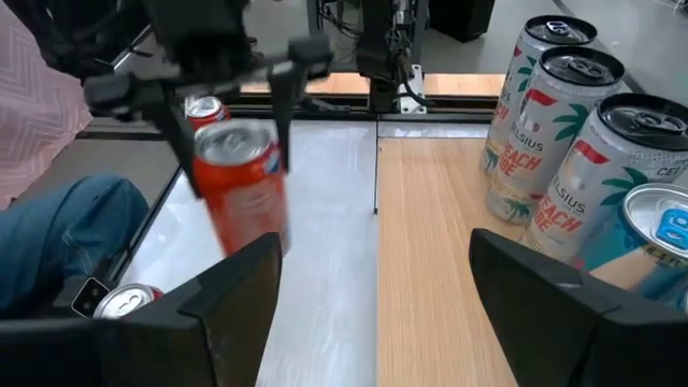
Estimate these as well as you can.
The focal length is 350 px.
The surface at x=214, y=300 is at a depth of 6 cm.
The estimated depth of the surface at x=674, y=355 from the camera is 5 cm.
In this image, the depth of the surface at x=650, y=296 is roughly 18 cm.
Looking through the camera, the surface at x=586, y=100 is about 23 cm away.
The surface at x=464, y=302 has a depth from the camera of 30 cm.
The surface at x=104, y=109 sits 24 cm from the camera.
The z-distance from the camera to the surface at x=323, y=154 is 67 cm.
